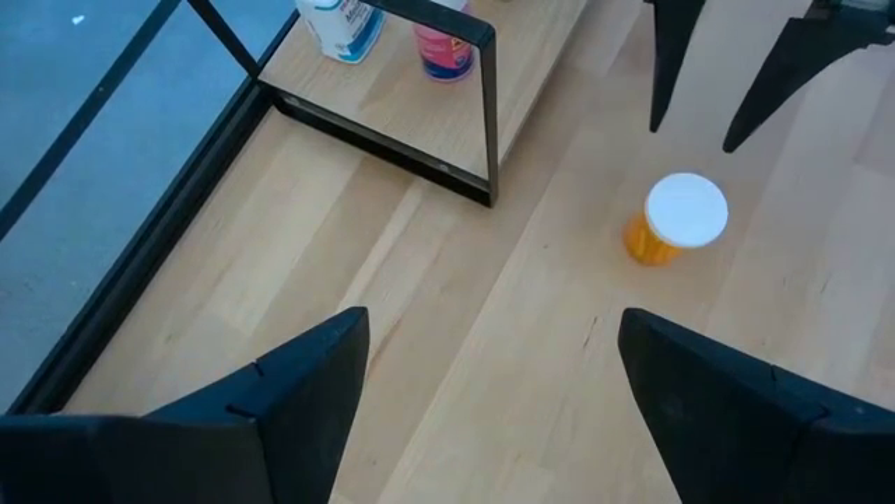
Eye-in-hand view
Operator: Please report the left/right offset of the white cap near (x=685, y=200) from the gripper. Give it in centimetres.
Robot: 12.8 centimetres to the right or so.
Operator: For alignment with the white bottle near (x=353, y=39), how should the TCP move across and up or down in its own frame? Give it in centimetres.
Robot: Shift 8.0 centimetres to the left and 9.0 centimetres up.
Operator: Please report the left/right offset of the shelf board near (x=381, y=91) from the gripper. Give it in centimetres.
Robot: 6.2 centimetres to the left or so.
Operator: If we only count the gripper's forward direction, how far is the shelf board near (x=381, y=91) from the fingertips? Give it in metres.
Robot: Something like 0.252 metres.
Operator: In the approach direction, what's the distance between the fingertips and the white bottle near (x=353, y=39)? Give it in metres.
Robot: About 0.251 metres.
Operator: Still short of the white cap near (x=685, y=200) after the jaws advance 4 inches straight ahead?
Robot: yes
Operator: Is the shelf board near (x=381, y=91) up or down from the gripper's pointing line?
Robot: In the gripper's frame, the vertical direction toward the shelf board near (x=381, y=91) is up.
